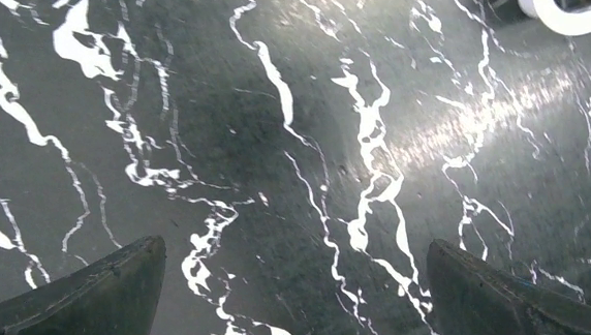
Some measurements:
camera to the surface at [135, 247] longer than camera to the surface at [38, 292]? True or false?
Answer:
true
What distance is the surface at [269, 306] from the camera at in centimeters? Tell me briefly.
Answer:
29.1cm.
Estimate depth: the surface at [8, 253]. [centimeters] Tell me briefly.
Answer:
Somewhere near 28.1cm.
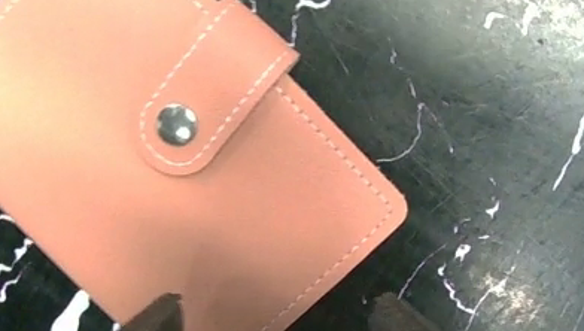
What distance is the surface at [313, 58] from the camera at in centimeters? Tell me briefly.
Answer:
16.5cm.
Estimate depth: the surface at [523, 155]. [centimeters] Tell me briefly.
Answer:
Somewhere near 16.2cm.
